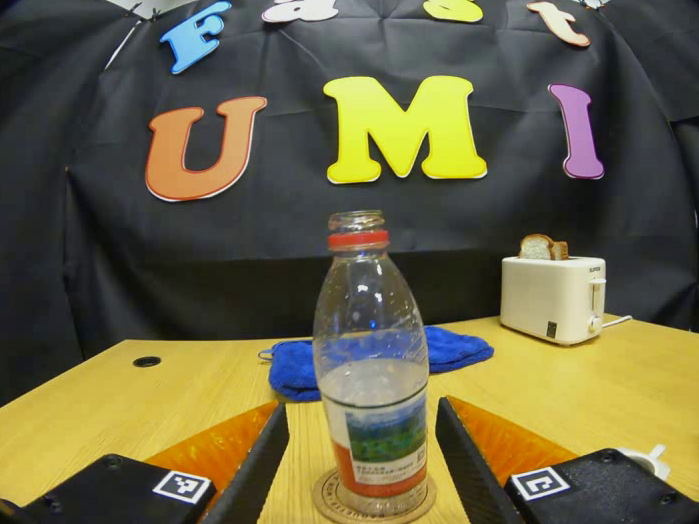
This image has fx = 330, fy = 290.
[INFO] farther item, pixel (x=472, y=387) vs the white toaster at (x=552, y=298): The white toaster at (x=552, y=298).
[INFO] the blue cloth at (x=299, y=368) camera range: 38.3 centimetres.
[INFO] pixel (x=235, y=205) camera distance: 59.5 centimetres.
